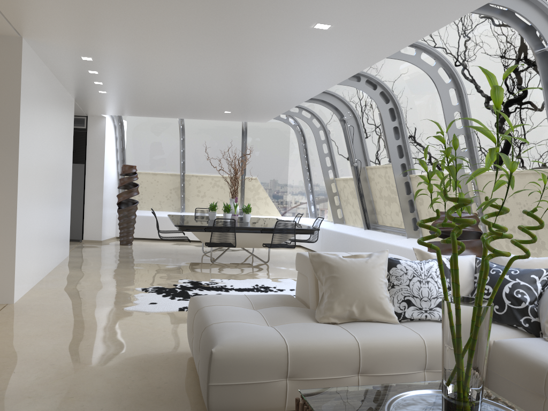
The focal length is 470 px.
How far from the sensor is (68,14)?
4.36m

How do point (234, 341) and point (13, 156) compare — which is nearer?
point (234, 341)

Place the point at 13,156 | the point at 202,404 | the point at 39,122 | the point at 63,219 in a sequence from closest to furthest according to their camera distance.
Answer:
the point at 202,404
the point at 13,156
the point at 39,122
the point at 63,219

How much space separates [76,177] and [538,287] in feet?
32.7

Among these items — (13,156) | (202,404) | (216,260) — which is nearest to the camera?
(202,404)

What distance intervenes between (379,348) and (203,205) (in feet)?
32.2

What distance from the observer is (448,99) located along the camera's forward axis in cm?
592

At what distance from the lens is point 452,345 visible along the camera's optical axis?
193cm

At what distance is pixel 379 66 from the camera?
679cm

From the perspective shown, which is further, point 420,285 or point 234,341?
point 420,285

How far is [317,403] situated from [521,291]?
2.01 metres

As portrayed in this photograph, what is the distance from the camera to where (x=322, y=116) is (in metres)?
10.1

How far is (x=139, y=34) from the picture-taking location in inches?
191

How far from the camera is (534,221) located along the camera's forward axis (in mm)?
5270

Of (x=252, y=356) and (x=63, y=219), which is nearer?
(x=252, y=356)

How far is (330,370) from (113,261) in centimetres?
643

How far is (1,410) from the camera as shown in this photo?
9.14 ft

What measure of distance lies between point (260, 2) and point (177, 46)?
63.7 inches

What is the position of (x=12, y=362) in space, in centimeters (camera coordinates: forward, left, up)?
(354, 195, -117)

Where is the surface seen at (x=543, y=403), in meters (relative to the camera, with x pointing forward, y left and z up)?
(2.69, -1.53, -1.12)

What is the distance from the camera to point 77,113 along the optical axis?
10485 millimetres

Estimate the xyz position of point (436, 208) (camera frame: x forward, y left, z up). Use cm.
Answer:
(702, -241, -4)

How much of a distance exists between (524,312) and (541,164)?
2409 millimetres
